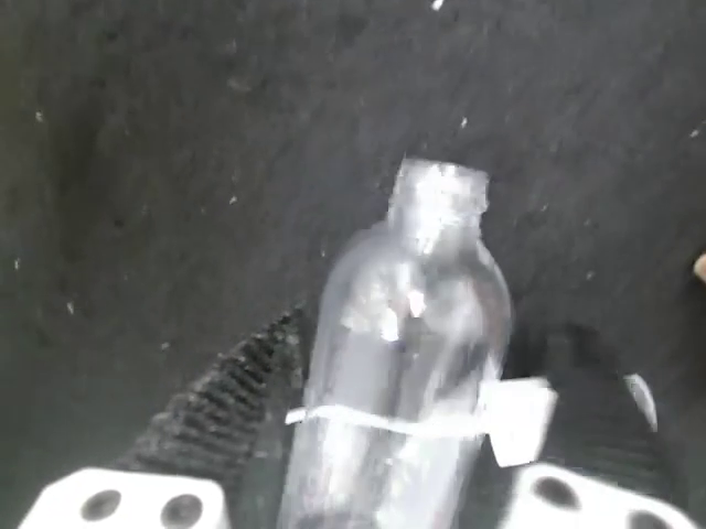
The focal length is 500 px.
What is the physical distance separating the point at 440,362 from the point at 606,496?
4.1 cm

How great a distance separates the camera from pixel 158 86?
118mm

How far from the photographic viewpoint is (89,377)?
0.502 ft

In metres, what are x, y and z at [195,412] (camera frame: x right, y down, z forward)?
(-0.028, 0.029, 0.095)

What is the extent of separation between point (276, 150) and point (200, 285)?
4.4 cm

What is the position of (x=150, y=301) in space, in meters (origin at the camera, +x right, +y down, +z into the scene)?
(-0.055, 0.012, 0.141)

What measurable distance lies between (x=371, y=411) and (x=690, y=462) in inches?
4.88

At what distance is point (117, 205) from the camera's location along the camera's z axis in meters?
0.130

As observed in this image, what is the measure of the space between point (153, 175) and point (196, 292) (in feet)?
0.111

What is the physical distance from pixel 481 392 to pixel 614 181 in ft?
0.208

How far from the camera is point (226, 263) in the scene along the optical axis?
136 mm

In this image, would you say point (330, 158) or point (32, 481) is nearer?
point (330, 158)

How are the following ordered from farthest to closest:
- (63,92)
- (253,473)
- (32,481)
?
(32,481), (63,92), (253,473)

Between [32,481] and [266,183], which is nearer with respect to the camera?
[266,183]

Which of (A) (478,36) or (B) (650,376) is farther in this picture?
(B) (650,376)

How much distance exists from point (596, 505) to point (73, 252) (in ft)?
0.434

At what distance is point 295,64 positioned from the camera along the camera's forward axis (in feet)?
0.377

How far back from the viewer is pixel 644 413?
0.095 m

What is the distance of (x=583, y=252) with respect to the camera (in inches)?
5.21

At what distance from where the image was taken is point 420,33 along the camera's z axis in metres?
0.112

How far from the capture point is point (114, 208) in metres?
0.131

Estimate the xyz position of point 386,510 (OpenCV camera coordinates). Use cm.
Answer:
(0.9, 5.5, 11.0)

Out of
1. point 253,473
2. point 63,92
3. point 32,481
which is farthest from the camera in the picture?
point 32,481
